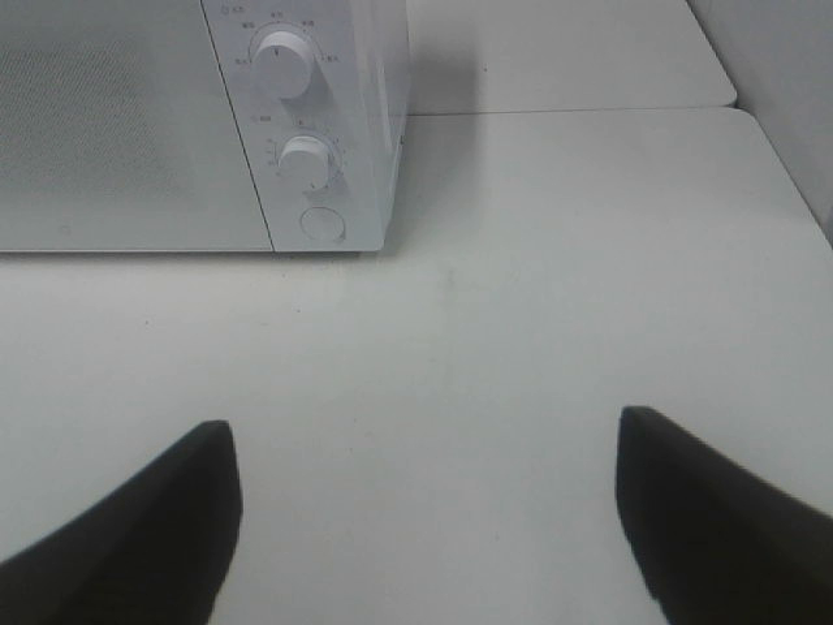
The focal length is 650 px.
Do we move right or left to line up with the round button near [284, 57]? Easy: left.
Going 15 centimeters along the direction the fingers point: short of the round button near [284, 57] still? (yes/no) Yes
